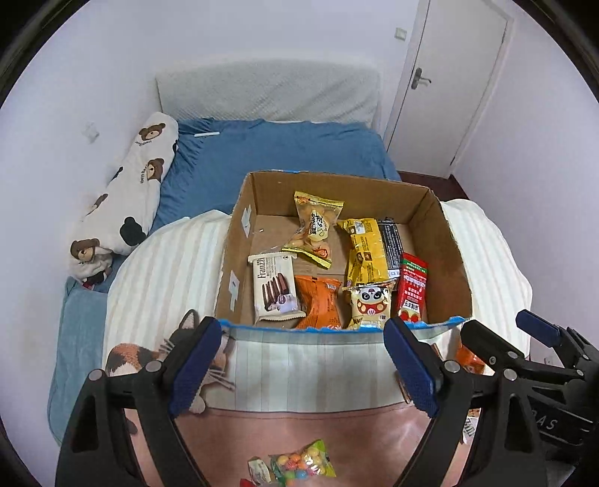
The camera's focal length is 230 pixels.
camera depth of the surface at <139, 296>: 35.0 centimetres
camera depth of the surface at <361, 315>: 30.7 centimetres
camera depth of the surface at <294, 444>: 25.1 centimetres
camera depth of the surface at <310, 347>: 32.7 centimetres
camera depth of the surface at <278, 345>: 32.5 centimetres
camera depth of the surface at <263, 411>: 26.9 centimetres
